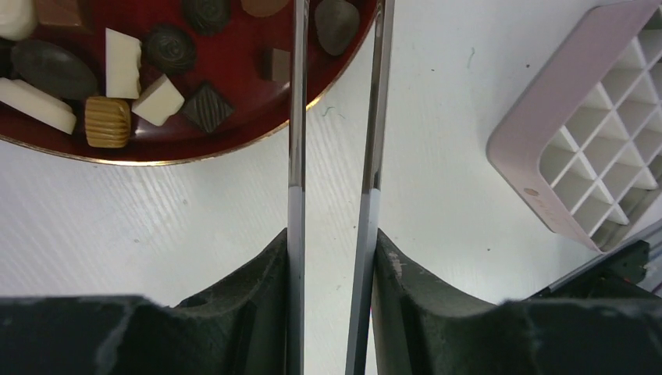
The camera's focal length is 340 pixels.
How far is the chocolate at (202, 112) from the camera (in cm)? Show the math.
True size ≈ 2.5 cm
Edges: (192, 123), (220, 95)
Size in the image = sqrt((220 - 192)^2 + (123 - 95)^2) = 40 px
Depth = focal length * true size / size in the image = 340 * 2.5 / 40 = 21.2 cm
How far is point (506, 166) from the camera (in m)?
0.314
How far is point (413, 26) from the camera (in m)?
0.260
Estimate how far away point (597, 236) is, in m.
0.371
